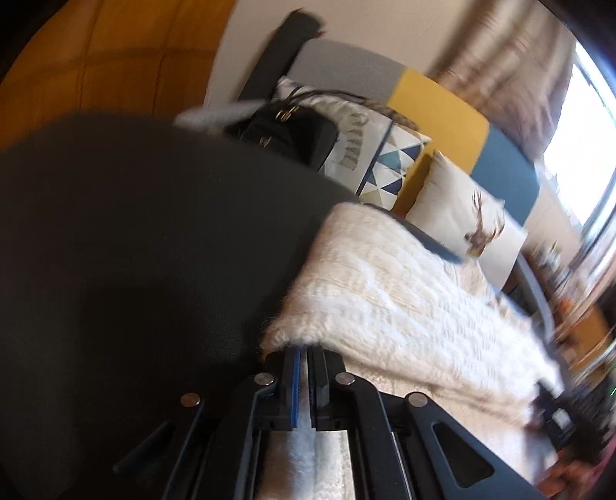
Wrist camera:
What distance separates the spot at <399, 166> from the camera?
0.611 m
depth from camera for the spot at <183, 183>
0.215 m
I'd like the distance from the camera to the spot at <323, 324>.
0.120 m
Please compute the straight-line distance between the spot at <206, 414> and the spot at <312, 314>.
0.074 m
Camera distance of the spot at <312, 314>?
0.124 m
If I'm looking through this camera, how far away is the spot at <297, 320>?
0.118 m
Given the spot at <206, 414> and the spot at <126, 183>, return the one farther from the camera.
the spot at <126, 183>
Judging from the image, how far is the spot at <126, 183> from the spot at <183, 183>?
0.068 m
